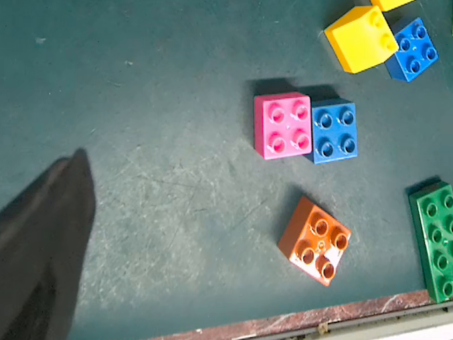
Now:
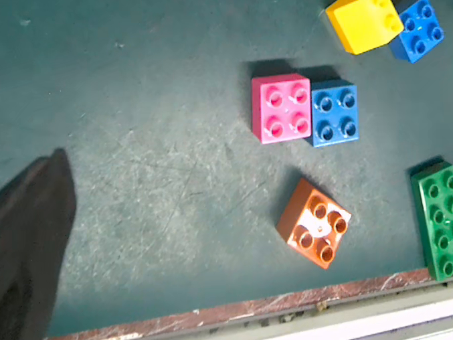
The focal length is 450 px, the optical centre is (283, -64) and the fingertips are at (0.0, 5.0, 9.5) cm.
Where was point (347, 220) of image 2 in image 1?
[347, 238]
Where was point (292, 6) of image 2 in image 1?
[292, 26]
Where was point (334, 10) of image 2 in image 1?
[333, 30]
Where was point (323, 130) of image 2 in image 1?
[323, 147]
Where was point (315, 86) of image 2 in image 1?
[315, 104]
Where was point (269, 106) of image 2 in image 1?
[272, 122]
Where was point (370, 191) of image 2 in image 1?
[369, 210]
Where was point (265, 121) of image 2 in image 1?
[267, 137]
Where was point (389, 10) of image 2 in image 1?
[384, 30]
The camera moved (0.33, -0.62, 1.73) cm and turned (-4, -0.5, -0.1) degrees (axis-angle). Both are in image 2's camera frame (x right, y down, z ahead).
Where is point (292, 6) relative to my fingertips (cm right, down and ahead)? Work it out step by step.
Match in image 1: (292, 26)
Lens distortion: small, but non-square pixels can throw off triangulation
Depth by eye: about 28.5 cm
Right of the camera: about 0.5 cm
Down from the camera: about 4.1 cm
Offset = (right, down, depth) - fingertips = (0.5, 4.1, 28.5) - (0.0, 5.0, 9.5) = (0.5, -0.9, 19.0) cm
Between the fingers? no
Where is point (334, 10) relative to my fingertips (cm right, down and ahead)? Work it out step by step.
Match in image 1: (333, 30)
Lens distortion: small, but non-square pixels can throw off triangulation
Depth by eye: about 28.1 cm
Right of the camera: about 3.2 cm
Down from the camera: about 4.3 cm
Offset = (right, down, depth) - fingertips = (3.2, 4.3, 28.1) - (0.0, 5.0, 9.5) = (3.2, -0.7, 18.6) cm
Between the fingers? no
